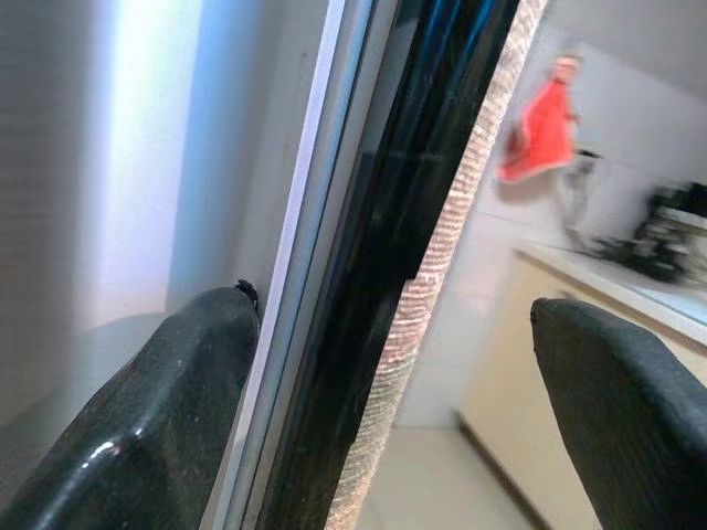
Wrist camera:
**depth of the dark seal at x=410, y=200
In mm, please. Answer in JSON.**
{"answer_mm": 86}

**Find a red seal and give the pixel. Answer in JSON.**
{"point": null}

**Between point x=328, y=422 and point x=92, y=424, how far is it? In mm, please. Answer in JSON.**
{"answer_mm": 58}

